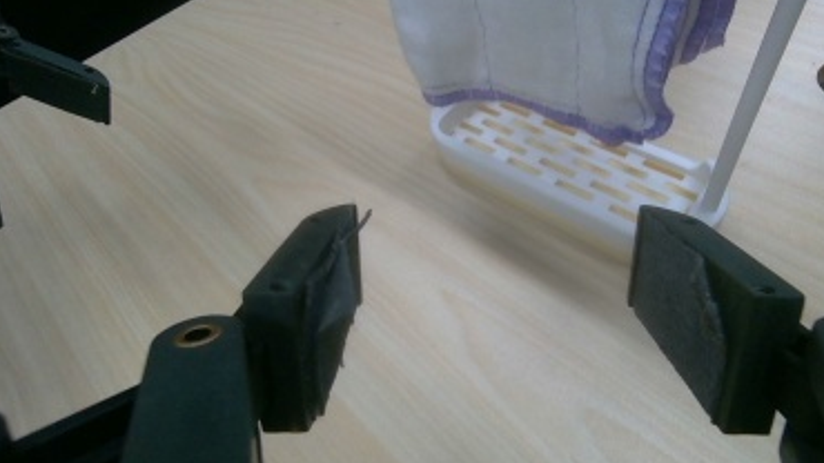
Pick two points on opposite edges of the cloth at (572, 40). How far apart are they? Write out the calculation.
Physical span ≈ 12.7 cm
Edges: (401, 40), (722, 40)
Apparent span = 722 − 401 = 321 px
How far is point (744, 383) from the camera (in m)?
0.07
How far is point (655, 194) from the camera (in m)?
0.24
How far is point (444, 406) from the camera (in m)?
0.21
